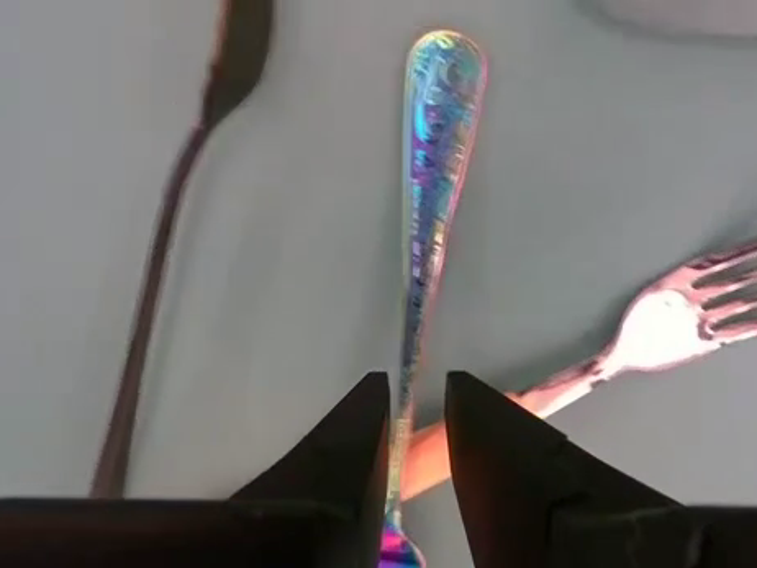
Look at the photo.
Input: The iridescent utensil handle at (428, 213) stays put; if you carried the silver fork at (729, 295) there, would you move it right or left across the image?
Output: Left.
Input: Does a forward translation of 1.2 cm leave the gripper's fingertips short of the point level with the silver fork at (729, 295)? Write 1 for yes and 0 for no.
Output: 1
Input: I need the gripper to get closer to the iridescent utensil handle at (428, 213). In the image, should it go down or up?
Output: Up.
